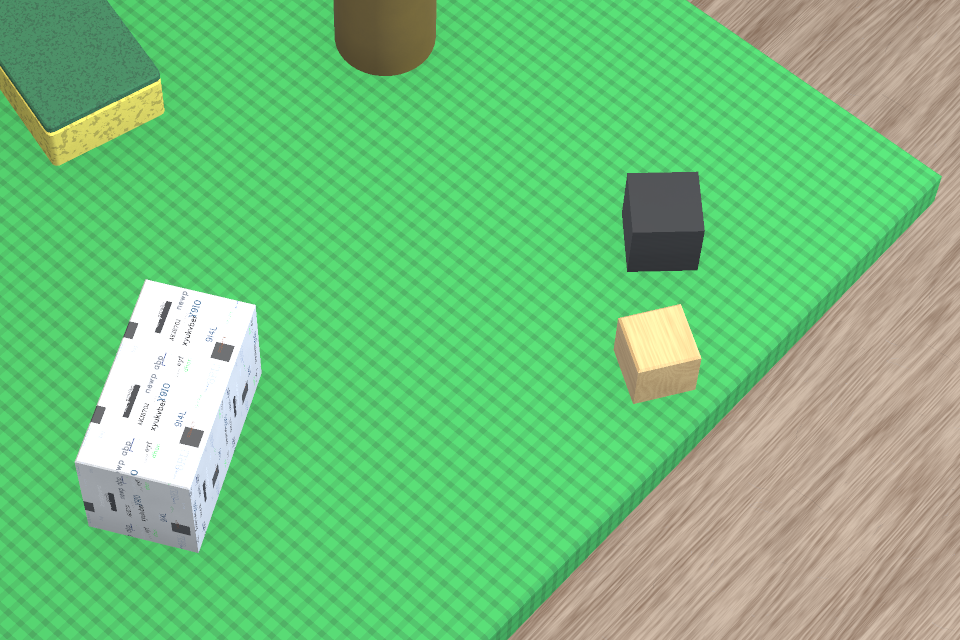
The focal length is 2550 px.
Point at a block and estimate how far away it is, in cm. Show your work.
Pixel: (657, 353)
Edge pixels: (647, 311), (667, 395)
Apparent span = sqrt((667 - 647)^2 + (395 - 311)^2) = 86 px
Real span ≈ 4.9 cm
Depth = focal length * real span / apparent span = 2550 * 4.9 / 86 = 145.3 cm
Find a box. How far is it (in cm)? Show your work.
Pixel: (170, 416)
Edge pixels: (127, 535), (211, 295)
Apparent span = sqrt((211 - 127)^2 + (535 - 295)^2) = 254 px
Real span ≈ 13.5 cm
Depth = focal length * real span / apparent span = 2550 * 13.5 / 254 = 135.5 cm
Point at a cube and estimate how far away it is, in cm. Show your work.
Pixel: (662, 221)
Edge pixels: (662, 172), (664, 270)
Apparent span = sqrt((664 - 662)^2 + (270 - 172)^2) = 98 px
Real span ≈ 5.6 cm
Depth = focal length * real span / apparent span = 2550 * 5.6 / 98 = 145.7 cm
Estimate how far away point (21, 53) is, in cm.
148.0
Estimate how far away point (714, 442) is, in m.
2.276
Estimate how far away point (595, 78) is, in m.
1.532
